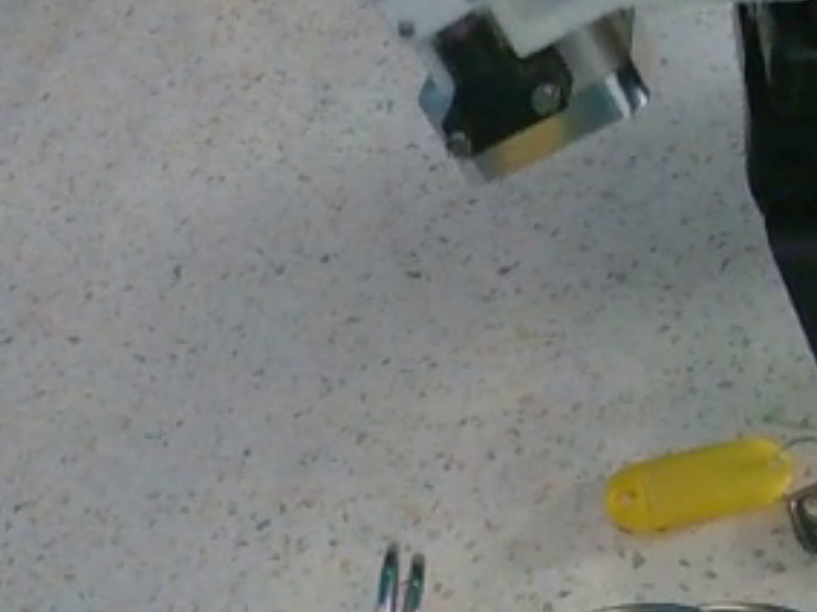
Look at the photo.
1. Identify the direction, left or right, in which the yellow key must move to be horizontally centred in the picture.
left
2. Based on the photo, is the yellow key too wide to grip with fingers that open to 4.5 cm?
Nope.
